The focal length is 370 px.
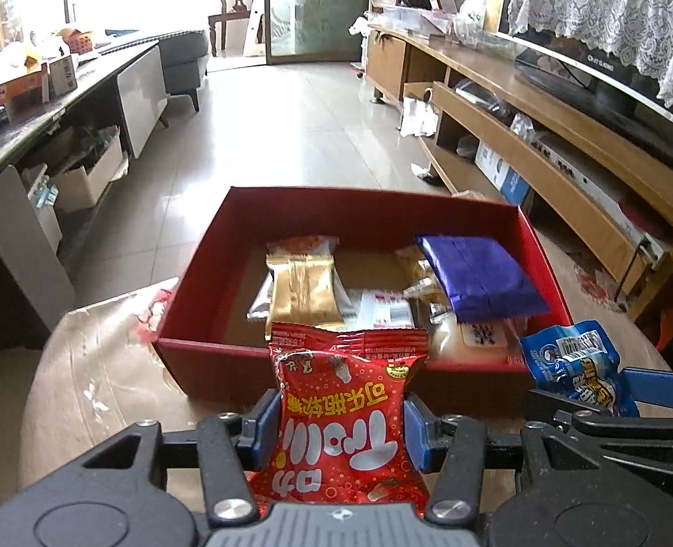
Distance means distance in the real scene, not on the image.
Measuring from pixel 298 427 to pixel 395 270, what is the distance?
0.783 feet

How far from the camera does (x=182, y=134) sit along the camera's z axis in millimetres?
1316

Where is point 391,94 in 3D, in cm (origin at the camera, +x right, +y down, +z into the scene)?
(20.5, -68.5, 128.7)

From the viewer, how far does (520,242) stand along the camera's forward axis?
309 mm

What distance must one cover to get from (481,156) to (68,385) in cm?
91.8

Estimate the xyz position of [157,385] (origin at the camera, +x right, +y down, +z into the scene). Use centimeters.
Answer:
(-13.9, 8.4, 25.4)

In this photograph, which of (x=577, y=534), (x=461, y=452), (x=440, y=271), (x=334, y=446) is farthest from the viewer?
(x=440, y=271)

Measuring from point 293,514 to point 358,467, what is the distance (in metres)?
0.073

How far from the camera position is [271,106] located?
1540mm

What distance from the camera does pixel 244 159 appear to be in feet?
3.706

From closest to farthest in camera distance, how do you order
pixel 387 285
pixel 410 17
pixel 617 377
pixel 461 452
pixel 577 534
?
pixel 577 534, pixel 461 452, pixel 617 377, pixel 387 285, pixel 410 17

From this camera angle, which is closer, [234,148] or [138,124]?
[138,124]

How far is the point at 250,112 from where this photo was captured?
1.481 metres

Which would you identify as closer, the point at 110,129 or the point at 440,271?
the point at 440,271

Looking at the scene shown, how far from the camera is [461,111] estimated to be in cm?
72.7

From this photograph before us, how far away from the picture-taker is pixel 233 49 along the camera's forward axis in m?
2.720

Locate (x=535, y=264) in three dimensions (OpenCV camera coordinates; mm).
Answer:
(166, -11, 281)

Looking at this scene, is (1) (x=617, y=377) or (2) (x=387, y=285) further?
(2) (x=387, y=285)

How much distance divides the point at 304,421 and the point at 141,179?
1150mm

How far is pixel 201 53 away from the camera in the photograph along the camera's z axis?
4.344 feet

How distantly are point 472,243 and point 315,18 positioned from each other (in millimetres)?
2623

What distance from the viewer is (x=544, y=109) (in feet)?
1.580

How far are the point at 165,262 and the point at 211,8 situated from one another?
3.154m
